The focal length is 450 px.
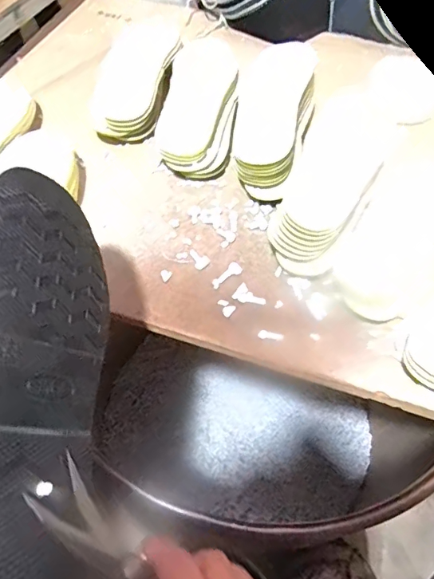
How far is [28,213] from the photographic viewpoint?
0.961 feet

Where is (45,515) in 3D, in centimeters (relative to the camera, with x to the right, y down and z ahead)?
(-9.4, 12.5, 24.8)

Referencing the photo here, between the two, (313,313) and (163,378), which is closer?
(313,313)

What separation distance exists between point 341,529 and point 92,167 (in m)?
0.48

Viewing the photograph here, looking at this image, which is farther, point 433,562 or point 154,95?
point 433,562

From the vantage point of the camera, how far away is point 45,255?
0.29 m

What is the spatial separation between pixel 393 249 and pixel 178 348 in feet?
1.88

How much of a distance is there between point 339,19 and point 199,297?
57.2cm

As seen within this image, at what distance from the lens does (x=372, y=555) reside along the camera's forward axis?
2.956 ft

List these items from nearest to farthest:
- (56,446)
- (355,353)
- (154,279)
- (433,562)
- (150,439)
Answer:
(56,446) → (355,353) → (154,279) → (150,439) → (433,562)

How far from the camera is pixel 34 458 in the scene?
265mm

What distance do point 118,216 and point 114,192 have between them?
4.0 cm

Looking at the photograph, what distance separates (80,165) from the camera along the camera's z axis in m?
0.56

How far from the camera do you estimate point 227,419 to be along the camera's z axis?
828mm

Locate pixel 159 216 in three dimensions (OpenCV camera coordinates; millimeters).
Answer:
(-66, -84, 519)

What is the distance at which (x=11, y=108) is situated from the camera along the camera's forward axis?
561 mm

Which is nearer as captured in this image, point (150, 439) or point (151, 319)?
point (151, 319)

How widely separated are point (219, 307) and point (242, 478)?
401 millimetres

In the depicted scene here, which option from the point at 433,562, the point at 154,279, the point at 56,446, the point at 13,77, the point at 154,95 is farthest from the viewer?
the point at 433,562

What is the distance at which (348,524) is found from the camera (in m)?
0.37

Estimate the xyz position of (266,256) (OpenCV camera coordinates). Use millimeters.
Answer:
(55, -36, 493)

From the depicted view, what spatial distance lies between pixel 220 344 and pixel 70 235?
18.7 cm

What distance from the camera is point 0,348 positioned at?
0.26m
